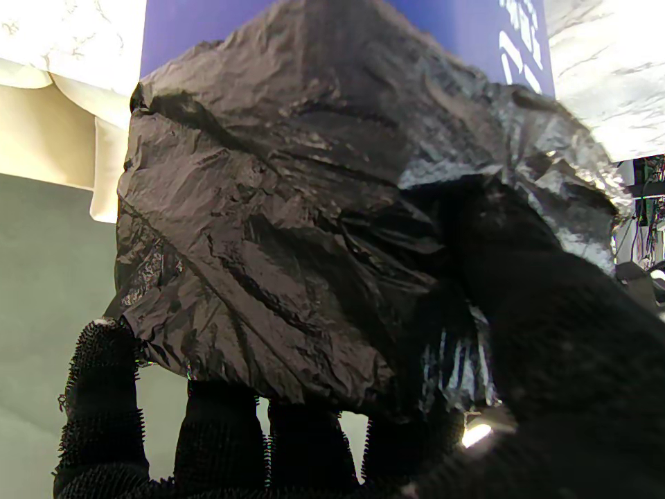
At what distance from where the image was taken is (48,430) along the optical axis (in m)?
0.432

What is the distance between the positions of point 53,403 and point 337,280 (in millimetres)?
536

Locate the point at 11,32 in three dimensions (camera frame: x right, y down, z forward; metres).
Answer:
(-0.280, -0.190, 0.305)

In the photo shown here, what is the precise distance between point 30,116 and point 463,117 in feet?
1.858

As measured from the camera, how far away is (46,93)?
18.31 inches

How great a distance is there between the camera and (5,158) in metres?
0.419

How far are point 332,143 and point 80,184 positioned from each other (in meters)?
0.535

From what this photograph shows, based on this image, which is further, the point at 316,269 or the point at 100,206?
the point at 100,206

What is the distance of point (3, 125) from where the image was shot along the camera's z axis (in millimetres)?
422

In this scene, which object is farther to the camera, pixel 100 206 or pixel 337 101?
pixel 100 206

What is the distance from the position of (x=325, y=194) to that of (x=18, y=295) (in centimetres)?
51.2

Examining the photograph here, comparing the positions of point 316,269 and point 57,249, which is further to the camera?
point 57,249

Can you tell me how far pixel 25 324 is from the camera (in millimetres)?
423

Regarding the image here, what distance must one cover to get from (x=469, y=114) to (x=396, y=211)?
0.029 meters

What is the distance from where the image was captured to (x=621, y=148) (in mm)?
714

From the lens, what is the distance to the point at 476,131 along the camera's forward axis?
3.42 inches

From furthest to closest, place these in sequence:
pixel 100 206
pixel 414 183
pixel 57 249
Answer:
1. pixel 100 206
2. pixel 57 249
3. pixel 414 183

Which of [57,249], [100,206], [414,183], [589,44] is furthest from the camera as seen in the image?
[100,206]

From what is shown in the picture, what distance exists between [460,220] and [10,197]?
539mm

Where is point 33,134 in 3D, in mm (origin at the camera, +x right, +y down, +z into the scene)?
(-378, -145, 447)

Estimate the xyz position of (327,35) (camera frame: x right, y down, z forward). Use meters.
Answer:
(-0.001, -0.045, 0.080)

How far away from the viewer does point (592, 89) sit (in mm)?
478

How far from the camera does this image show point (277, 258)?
0.084 meters
